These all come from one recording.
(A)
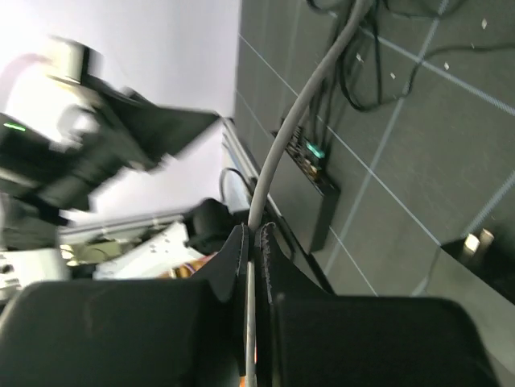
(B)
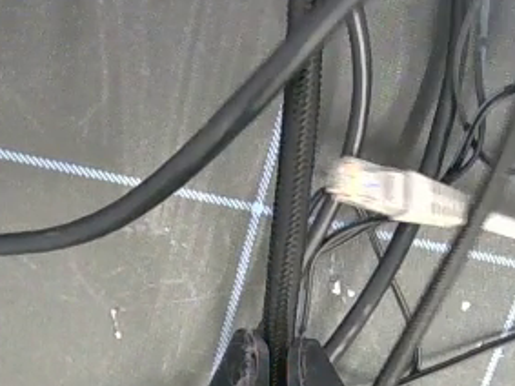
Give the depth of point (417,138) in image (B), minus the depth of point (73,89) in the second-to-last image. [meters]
-0.068 m
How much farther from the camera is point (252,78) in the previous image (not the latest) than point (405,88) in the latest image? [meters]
0.334 m
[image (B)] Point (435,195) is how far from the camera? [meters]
0.241 m
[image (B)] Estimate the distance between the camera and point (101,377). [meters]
0.250 m
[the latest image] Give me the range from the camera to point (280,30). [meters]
0.228 m
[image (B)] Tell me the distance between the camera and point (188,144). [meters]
0.208 m
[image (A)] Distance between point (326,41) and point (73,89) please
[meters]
0.269 m
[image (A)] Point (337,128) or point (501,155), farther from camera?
Point (337,128)
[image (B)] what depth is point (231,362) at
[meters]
0.125 m
